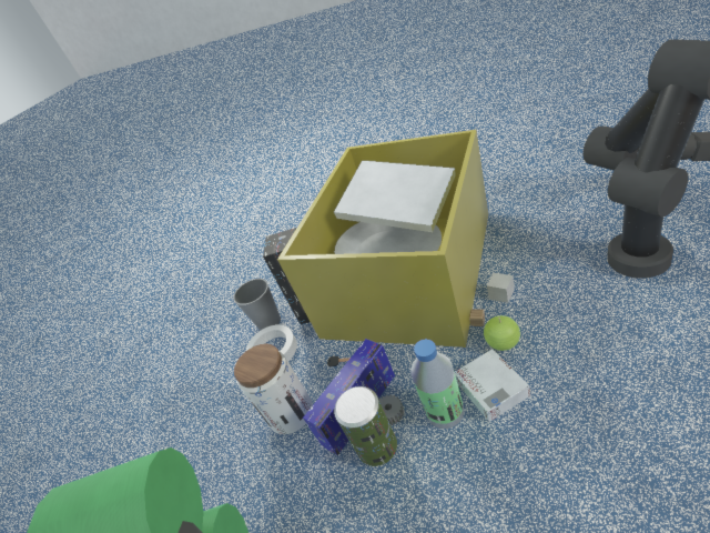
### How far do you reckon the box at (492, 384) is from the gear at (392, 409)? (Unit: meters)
about 0.165 m

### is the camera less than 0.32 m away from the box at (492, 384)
nope

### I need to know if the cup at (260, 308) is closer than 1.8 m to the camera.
yep

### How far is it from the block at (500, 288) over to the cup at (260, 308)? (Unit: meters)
about 0.485 m

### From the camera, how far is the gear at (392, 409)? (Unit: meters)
about 0.753 m

